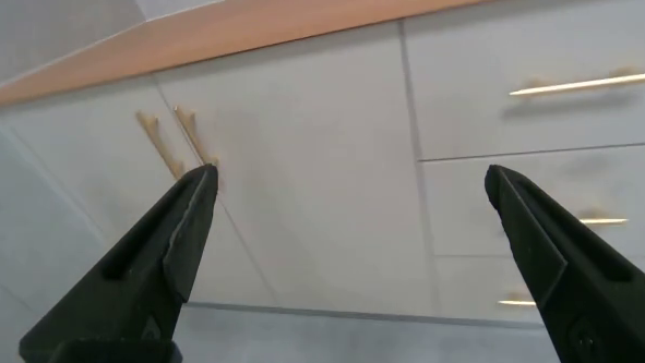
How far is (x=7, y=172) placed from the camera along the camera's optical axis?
0.764 m

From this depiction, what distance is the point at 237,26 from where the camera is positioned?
595 mm

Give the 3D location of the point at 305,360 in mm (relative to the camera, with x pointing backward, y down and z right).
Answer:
(-901, 457, -45)

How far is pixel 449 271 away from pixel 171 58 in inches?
24.49

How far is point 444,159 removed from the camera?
0.542 meters

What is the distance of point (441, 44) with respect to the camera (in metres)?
0.437

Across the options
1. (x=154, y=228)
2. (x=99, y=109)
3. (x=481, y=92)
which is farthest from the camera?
(x=99, y=109)

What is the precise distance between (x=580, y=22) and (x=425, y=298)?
0.579m

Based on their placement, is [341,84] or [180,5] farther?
[180,5]

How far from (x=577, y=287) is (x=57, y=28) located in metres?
1.127

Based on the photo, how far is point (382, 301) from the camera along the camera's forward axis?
0.817m

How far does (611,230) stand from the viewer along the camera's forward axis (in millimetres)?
555

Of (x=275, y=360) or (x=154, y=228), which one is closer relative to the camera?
(x=154, y=228)

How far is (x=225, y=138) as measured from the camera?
61.7 centimetres

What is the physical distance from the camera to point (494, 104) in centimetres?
47.1

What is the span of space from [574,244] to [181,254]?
0.103m

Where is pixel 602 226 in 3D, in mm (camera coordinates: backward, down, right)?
(-550, 71, 445)
